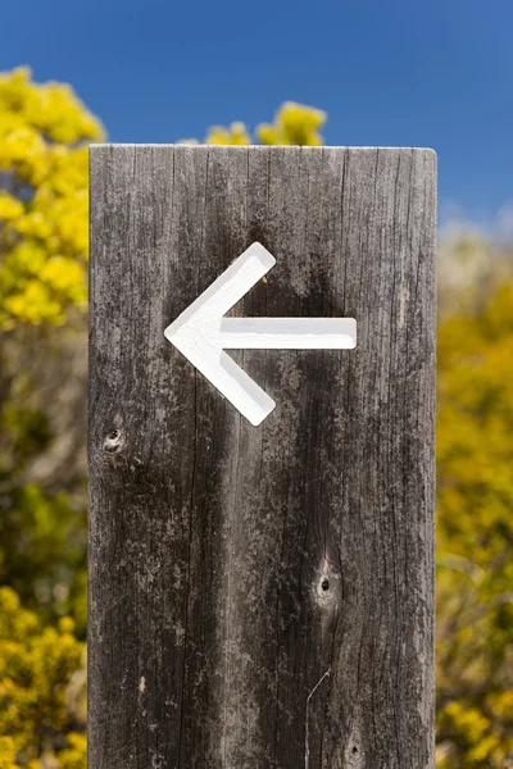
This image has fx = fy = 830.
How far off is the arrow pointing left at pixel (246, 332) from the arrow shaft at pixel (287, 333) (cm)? around 1.7 cm
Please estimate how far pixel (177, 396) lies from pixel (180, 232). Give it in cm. around 6.7 cm
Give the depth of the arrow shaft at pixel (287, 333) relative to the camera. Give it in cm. around 33.5 cm
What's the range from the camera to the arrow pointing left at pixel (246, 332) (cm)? around 33.5 cm
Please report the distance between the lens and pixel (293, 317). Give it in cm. around 33.5 cm
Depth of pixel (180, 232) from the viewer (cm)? around 33.8 cm
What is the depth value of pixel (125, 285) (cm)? around 33.8 cm
